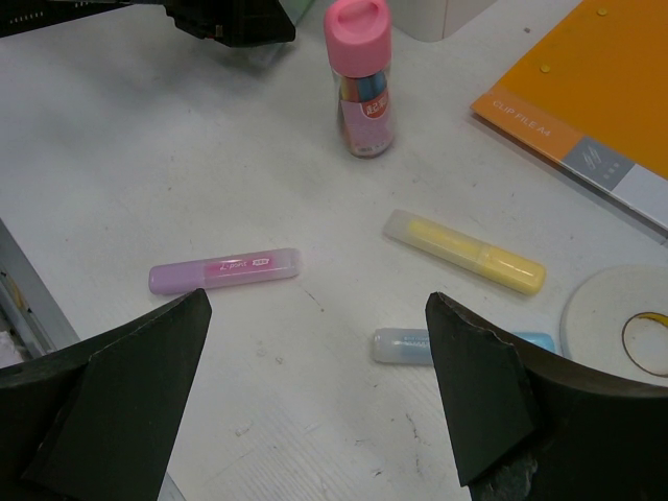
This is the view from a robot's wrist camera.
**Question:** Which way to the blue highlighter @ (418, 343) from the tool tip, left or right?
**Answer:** right

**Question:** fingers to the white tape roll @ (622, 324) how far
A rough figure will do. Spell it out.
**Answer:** twenty-three centimetres

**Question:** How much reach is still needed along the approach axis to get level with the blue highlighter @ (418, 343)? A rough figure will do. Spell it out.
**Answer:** five centimetres

